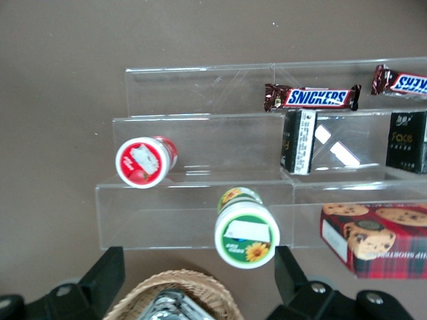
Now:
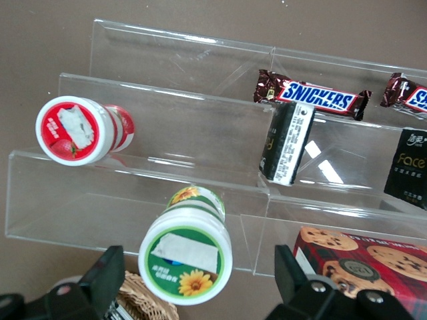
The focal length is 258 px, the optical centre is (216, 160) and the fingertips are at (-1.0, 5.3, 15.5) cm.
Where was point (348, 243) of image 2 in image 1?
[361, 210]
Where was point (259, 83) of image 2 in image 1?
[267, 95]
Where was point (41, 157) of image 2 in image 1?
[118, 186]
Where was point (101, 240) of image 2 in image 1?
[172, 240]
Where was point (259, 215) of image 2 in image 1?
[288, 201]
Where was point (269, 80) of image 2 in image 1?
[275, 91]
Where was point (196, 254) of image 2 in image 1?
[254, 231]
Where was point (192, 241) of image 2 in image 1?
[250, 223]
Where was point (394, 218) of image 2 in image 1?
[397, 185]
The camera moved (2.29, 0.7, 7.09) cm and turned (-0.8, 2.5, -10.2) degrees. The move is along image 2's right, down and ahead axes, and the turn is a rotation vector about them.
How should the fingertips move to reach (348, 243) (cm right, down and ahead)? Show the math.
In image 1: (361, 210)
Lens distortion: small
Without the rotation = (361, 210) rotated by (0.8, -2.5, 10.2) degrees = (336, 228)
Parallax in y = 228 − 243 = -15 px
Pixels from centre = 228 − 160 = 68 px
Depth = (focal length × move down − pixels from centre × move ahead) ÷ parallax = (258 × 0.7 − 68 × 7.09) ÷ (-15) = (180.6 − 482.12) ÷ (-15) = -301.52 ÷ (-15) = 20.1 cm
Right of the camera ≈ 10.4 cm
Down from the camera ≈ 6.6 cm
Offset = (right, down, depth) − fingertips = (10.4, 6.6, 20.1) − (-1.0, 5.3, 15.5) = (11.4, 1.3, 4.6) cm
Between the fingers? no
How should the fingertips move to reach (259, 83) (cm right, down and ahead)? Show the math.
In image 1: (267, 95)
Lens distortion: small
Without the rotation = (267, 95) rotated by (0.8, -2.5, 10.2) degrees = (267, 101)
Parallax in y = 101 − 83 = 18 px
Pixels from centre = 101 − 160 = -59 px
Depth = (focal length × move down − pixels from centre × move ahead) ÷ parallax = (258 × 0.7 − (-59) × 7.09) ÷ 18 = (180.6 − (-418.31)) ÷ 18 = 598.91 ÷ 18 = 33.3 cm
Right of the camera = (x − centre x) × depth ÷ focal length = (259 − 216) × 33.3 ÷ 258 = 5.5 cm
Down from the camera = (y − centre y) × depth ÷ focal length = (83 − 160) × 33.3 ÷ 258 = -9.9 cm
Offset = (right, down, depth) − fingertips = (5.5, -9.9, 33.3) − (-1.0, 5.3, 15.5) = (6.5, -15.2, 17.8) cm
Between the fingers? no
